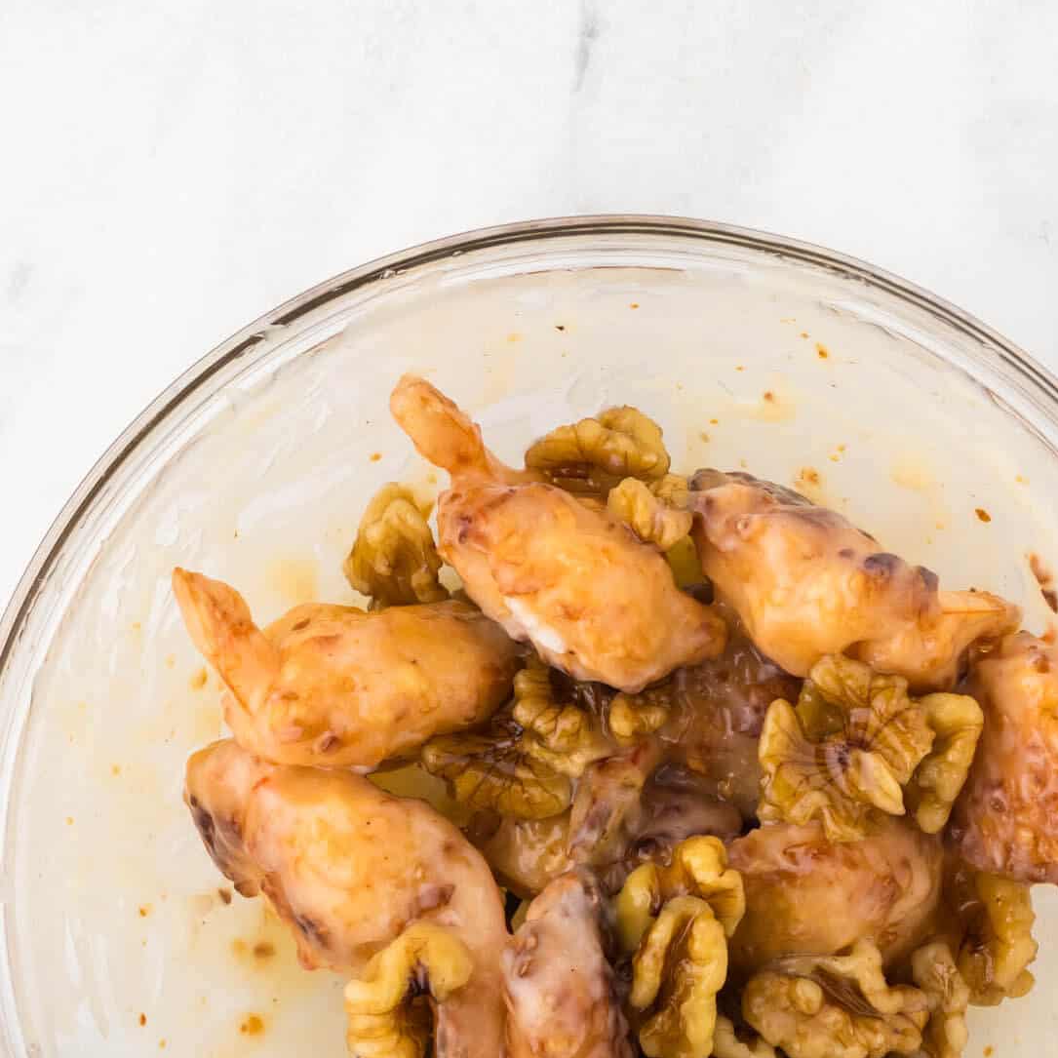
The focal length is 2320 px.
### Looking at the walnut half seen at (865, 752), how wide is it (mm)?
approximately 27 millimeters

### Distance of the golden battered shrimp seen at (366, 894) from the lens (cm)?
approximately 37.0 centimeters

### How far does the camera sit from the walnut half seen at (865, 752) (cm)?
approximately 36.9 centimeters

